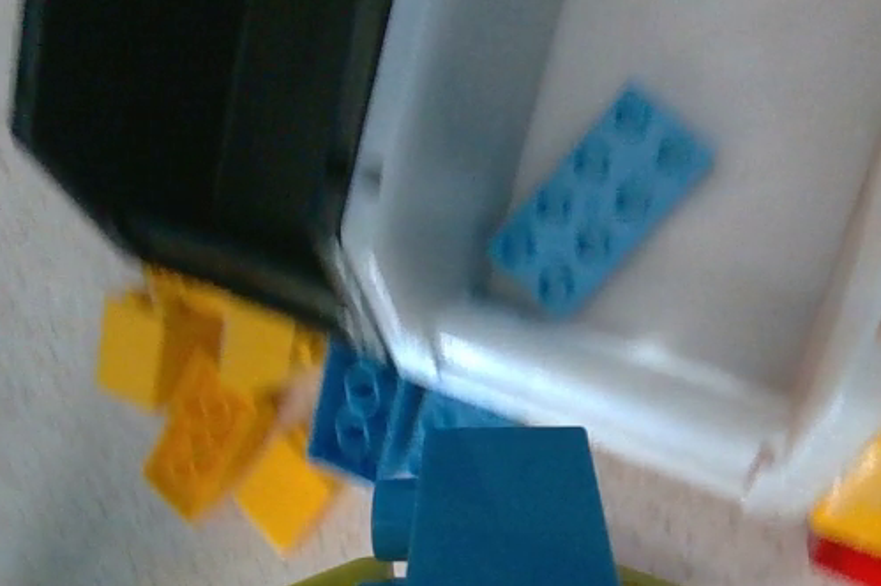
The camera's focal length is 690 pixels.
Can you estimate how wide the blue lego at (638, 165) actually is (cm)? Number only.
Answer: 3.2
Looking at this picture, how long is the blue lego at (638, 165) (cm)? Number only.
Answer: 6.5
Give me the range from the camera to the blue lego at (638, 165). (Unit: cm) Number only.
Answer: 19.6
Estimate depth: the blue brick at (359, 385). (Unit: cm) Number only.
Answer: 23.6
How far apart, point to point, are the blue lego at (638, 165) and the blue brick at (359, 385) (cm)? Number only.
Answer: 11.5
